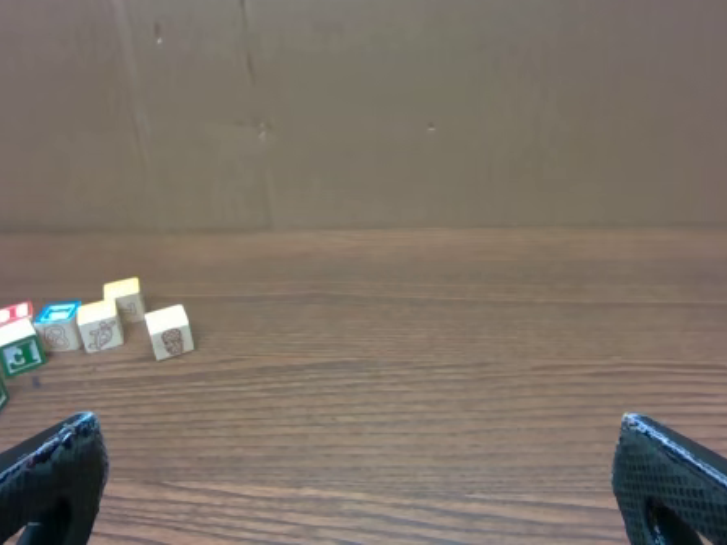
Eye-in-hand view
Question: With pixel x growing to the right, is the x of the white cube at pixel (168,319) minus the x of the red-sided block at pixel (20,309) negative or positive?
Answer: positive

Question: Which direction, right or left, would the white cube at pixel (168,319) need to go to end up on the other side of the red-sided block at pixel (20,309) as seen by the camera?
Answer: left

